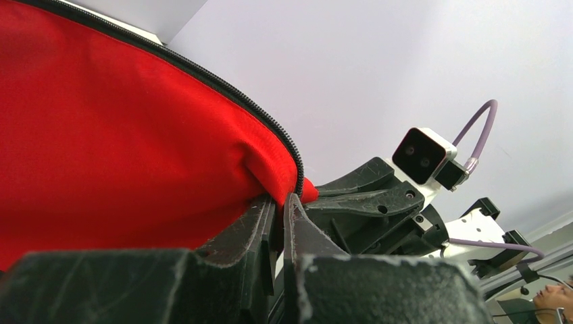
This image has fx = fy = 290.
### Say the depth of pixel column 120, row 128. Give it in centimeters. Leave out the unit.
13.4

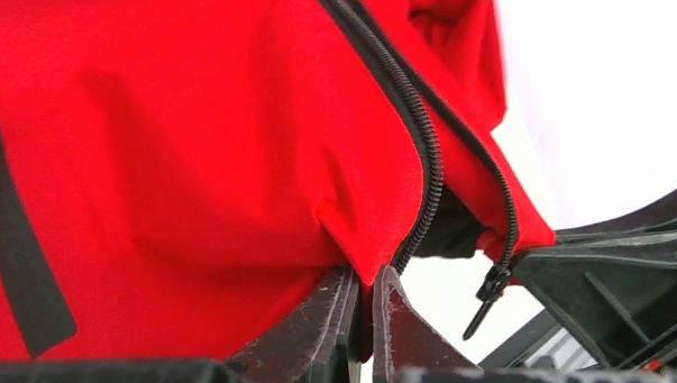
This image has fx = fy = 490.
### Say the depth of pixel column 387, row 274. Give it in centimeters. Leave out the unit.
12.6

